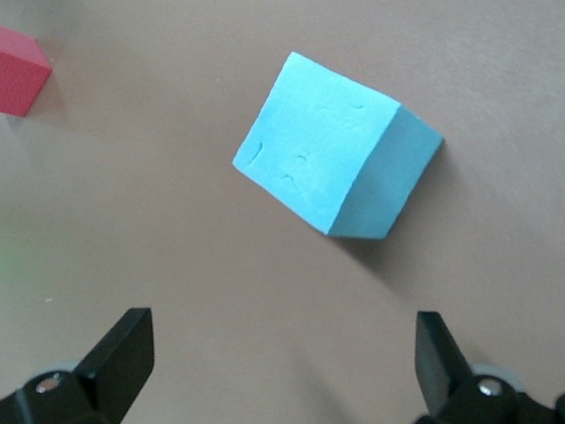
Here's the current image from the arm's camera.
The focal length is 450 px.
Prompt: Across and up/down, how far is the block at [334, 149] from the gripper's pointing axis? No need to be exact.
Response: 2cm right, 6cm up

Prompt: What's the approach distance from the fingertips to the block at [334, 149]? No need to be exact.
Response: approximately 3cm

